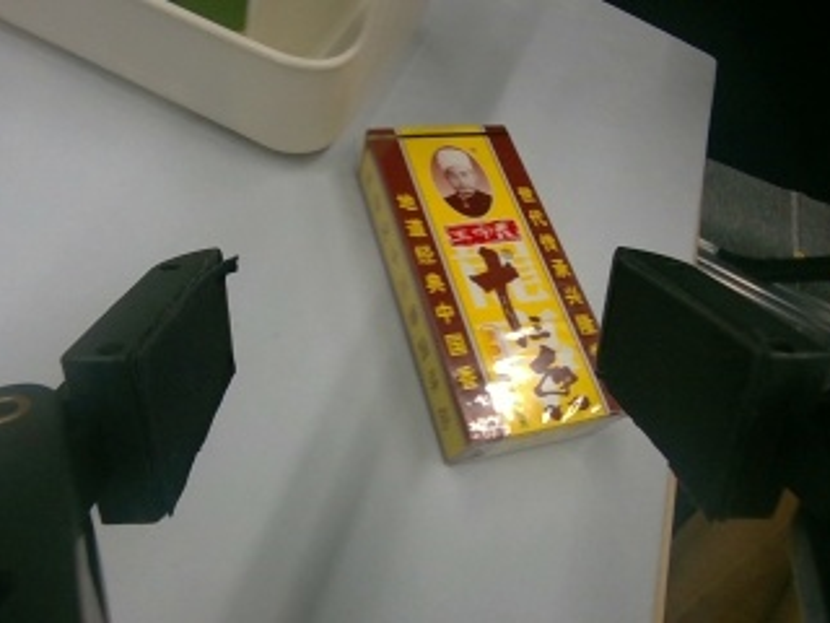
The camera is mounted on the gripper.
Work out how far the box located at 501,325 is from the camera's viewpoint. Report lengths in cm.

17.9cm from the camera.

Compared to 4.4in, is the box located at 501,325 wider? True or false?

False

